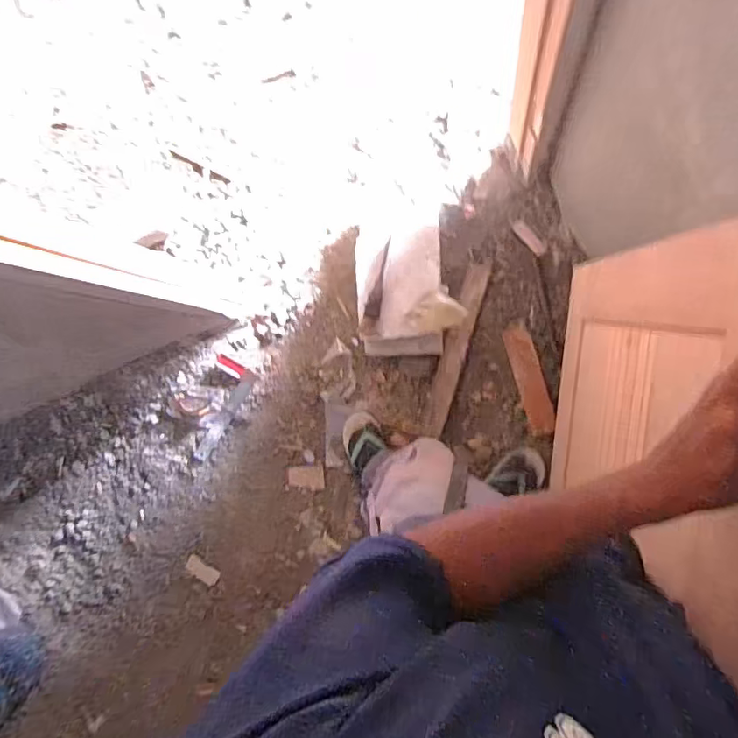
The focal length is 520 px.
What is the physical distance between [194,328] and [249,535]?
0.613 metres

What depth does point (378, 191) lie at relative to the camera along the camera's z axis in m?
1.428

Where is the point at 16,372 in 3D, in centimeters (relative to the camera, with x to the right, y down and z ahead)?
(-97.2, 1.0, 143.3)

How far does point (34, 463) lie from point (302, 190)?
1.203 metres

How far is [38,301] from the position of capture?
4.331 ft

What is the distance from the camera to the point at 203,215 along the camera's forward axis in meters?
1.489

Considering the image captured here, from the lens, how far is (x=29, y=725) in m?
1.535

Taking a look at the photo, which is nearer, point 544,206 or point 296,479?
point 544,206

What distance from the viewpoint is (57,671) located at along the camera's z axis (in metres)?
1.566

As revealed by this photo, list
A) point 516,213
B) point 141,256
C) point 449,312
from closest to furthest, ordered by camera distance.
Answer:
point 449,312, point 516,213, point 141,256

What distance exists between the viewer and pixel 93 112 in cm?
154.9

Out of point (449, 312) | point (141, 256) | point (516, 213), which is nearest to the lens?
point (449, 312)

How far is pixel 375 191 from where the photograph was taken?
1.429 metres

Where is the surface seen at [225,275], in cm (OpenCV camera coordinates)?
(-39.9, -26.0, 144.7)

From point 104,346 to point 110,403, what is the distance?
0.581ft

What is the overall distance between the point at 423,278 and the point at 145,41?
3.616 feet

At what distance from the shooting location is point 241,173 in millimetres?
1471

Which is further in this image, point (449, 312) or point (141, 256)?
point (141, 256)

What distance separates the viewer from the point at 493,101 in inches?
53.28

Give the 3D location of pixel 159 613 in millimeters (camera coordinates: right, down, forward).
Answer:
(-628, 734, 1566)

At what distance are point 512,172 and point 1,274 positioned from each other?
124.2 cm

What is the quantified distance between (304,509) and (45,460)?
87.2 centimetres

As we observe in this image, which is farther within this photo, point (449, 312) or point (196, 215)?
point (196, 215)
